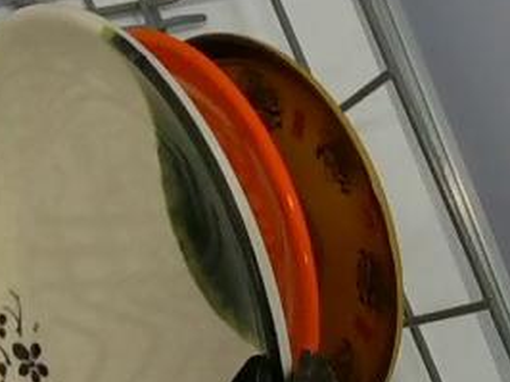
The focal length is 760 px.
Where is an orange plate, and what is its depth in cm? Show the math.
Pixel: (277, 217)
Endpoints: (179, 41), (319, 319)
Size in the image = √((319 − 179)² + (319 − 41)²) = 311 px
Actual size ≈ 9.0 cm
Depth = focal length × actual size / size in the image = 760 × 9.0 / 311 = 22.0 cm
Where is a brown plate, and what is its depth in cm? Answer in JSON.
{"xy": [347, 217], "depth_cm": 24.3}
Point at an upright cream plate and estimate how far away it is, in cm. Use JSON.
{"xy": [83, 231], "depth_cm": 19.1}
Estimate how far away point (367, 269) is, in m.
0.243
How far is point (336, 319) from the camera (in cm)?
25.3
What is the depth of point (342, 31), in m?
0.412
